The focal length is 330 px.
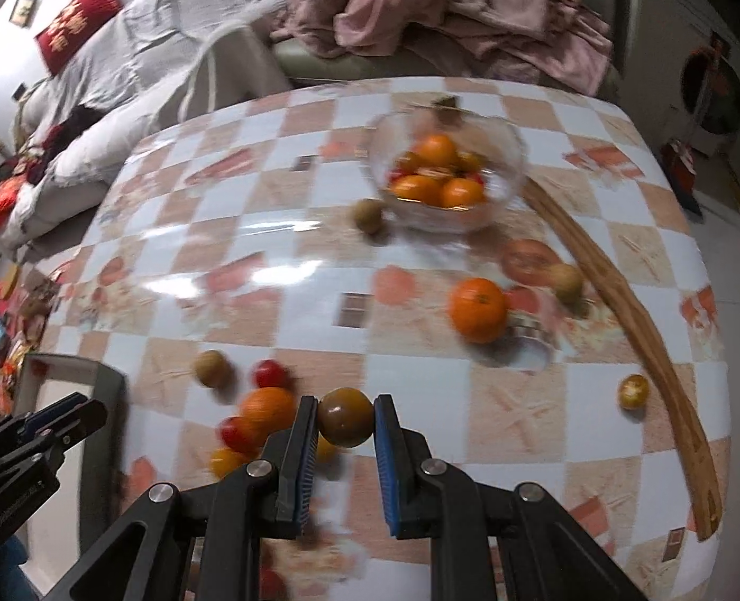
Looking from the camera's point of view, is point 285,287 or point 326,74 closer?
point 285,287

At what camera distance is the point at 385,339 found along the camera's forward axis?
208mm

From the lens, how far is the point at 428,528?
60 mm

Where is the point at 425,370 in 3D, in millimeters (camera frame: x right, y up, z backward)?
(35, -43, -195)

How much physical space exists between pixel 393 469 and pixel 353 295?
0.16 m

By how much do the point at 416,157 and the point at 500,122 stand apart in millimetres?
79

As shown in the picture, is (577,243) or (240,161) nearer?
(577,243)

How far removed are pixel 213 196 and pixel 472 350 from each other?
0.974 feet

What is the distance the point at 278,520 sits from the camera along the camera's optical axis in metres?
0.06

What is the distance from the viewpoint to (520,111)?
297mm

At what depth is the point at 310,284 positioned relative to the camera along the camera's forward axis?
0.776 feet

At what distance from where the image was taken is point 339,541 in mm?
153

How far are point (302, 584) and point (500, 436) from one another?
6.04 inches

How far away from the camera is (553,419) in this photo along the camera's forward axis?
167mm

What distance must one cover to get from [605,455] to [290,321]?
0.24 m

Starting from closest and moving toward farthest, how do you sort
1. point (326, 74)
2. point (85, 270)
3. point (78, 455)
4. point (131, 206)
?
1. point (78, 455)
2. point (85, 270)
3. point (131, 206)
4. point (326, 74)

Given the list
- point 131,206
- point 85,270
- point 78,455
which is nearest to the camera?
point 78,455

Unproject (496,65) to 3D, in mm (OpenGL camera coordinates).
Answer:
(294, 533, -551)

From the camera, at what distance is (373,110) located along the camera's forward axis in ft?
1.08

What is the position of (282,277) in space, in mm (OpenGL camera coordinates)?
(-67, 18, -244)

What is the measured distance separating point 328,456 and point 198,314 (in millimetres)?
158

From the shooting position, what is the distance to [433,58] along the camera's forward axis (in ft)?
1.98

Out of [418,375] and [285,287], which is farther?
[285,287]
